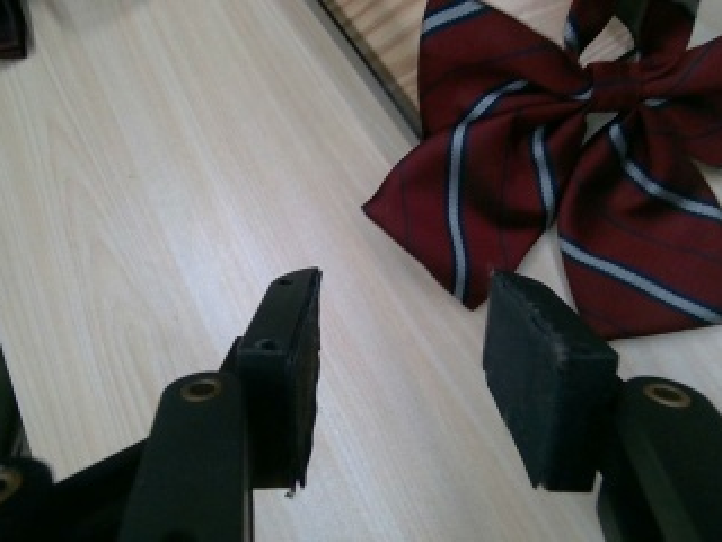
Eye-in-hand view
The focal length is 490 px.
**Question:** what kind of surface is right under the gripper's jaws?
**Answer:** a light wood-grain surface

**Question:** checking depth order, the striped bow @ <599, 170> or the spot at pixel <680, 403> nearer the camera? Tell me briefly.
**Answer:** Looks like the spot at pixel <680, 403>.

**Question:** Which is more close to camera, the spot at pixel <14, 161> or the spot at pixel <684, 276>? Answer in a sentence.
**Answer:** The spot at pixel <684, 276> is nearer the lens.

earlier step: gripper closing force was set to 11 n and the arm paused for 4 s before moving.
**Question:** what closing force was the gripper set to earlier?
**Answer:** 11 n

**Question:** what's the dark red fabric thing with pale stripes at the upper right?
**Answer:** a bow tie

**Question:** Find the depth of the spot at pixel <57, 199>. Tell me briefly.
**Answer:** 0.258 metres.

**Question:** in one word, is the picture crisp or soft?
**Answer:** soft

